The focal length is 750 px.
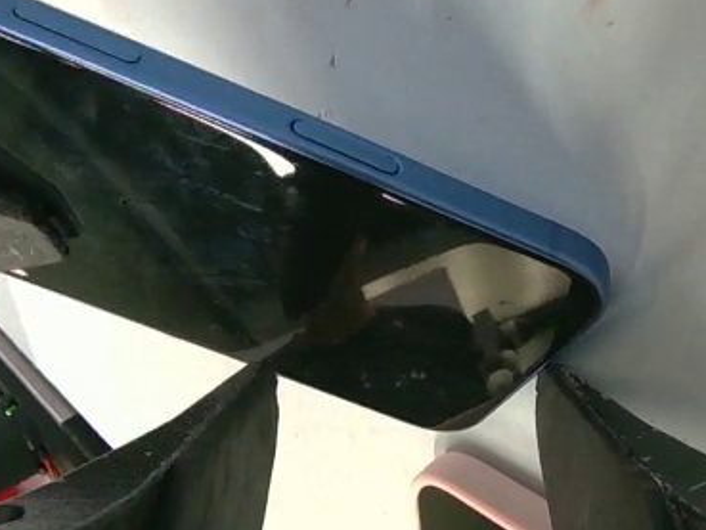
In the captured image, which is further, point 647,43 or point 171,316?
point 171,316

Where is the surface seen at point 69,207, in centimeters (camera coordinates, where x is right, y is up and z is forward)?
(-5.4, 1.1, 14.6)

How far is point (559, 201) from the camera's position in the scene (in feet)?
0.438

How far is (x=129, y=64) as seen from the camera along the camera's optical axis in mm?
122

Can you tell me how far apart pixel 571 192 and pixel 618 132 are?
0.050ft

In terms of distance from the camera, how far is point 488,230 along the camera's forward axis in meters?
0.124

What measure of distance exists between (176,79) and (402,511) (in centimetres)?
15.4

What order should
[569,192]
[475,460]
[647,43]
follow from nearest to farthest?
[647,43], [569,192], [475,460]

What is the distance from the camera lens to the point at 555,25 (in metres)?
0.120

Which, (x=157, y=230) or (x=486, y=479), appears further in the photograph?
(x=486, y=479)

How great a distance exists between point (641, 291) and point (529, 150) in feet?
0.107

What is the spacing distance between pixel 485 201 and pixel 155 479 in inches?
2.77

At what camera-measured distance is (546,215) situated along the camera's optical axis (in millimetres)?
137

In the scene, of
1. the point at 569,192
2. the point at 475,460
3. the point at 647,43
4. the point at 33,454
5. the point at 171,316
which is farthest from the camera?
the point at 33,454

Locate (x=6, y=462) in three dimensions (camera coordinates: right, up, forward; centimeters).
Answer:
(-25.5, -14.5, 56.3)

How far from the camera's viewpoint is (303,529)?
29.5 cm

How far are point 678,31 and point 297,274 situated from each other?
7.7cm

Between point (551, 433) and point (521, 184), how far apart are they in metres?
0.046

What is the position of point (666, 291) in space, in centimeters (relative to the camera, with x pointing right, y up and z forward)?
(5.4, -0.4, 12.4)

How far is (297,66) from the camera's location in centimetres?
17.4

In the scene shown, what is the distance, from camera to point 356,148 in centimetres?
12.4

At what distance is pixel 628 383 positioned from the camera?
0.454 ft
